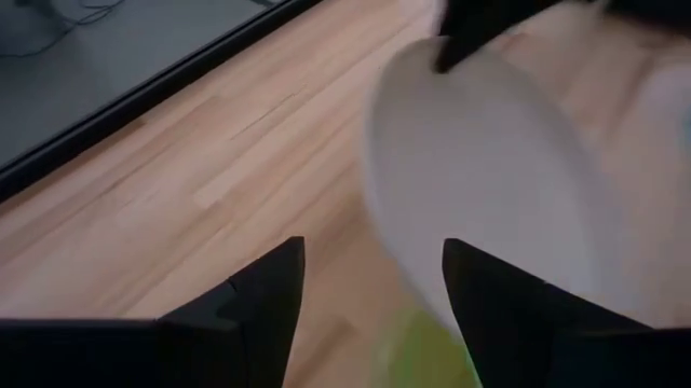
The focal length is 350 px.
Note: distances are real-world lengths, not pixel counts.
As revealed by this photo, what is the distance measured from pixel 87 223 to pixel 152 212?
0.055 metres

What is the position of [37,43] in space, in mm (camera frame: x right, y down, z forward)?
(-411, -204, 458)

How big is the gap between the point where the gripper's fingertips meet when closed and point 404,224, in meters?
0.052

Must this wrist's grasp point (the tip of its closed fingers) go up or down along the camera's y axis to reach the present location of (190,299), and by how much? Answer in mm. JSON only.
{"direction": "down", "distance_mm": 56}

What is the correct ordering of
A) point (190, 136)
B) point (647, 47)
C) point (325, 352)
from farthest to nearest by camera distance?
point (647, 47), point (190, 136), point (325, 352)

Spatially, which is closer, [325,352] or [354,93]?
[325,352]

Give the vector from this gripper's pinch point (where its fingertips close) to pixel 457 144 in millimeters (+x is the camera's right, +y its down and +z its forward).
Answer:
(51, -49, 87)

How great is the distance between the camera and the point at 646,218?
0.909 feet

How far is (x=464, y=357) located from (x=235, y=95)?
1.091ft

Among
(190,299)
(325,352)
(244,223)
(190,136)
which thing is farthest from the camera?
(190,136)

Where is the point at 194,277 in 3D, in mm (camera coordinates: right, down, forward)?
(-116, 61, 265)

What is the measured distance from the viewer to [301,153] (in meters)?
0.331

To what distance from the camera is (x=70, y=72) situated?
0.409 metres

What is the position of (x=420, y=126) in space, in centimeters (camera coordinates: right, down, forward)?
(3.9, -3.8, 18.9)

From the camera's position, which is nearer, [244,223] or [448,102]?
[448,102]

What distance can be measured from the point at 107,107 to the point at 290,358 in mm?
321

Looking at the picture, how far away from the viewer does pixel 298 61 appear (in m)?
0.412

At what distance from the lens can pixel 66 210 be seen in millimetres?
304

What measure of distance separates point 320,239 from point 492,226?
0.137 m

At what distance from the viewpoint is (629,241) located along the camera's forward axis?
10.46 inches

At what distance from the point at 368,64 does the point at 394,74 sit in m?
0.234

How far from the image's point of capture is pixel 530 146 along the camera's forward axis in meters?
0.220

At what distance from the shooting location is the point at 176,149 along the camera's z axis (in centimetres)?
34.0

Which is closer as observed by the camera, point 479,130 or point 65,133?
point 479,130

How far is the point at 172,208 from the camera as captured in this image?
0.302 metres

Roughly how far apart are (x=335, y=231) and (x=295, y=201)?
4.6 centimetres

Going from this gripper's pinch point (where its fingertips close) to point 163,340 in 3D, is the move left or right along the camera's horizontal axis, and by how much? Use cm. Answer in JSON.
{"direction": "left", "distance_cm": 3.0}
